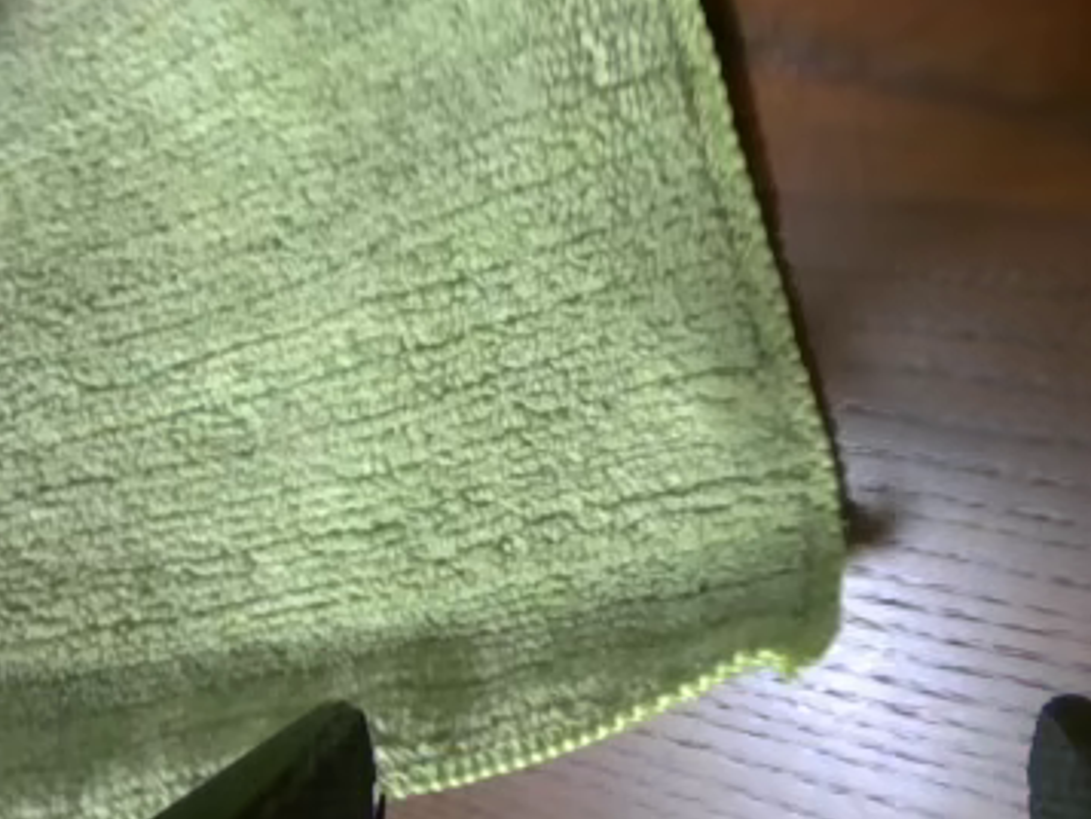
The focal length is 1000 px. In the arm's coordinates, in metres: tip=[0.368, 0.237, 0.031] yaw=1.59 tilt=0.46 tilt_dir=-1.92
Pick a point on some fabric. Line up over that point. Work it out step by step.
Fabric: pixel (267, 401)
Going straight down, the gripper lands at: (787, 645)
Gap right in the image ~ -0.083 m
Gap up in the image ~ 0.021 m
Image right, in the arm's axes = (cos(yaw), sin(yaw)) = (cos(1.59), sin(1.59)) = (-0.019, 1.000)
Image up, in the arm's axes = (-sin(yaw), cos(yaw)) = (-1.000, -0.019)
Move = gap right * image right + gap up * image up = -0.083 * (-0.019, 1.000) + 0.021 * (-1.000, -0.019) = (-0.019, -0.083) m
Goal = tip + move = (0.368, 0.237) + (-0.019, -0.083) = (0.349, 0.154) m
Distance to move = sqrt((-0.019)**2 + (-0.083)**2) = 0.085 m
Lined up already (within 0.02 m)? 0.085 >= 0.02, so no
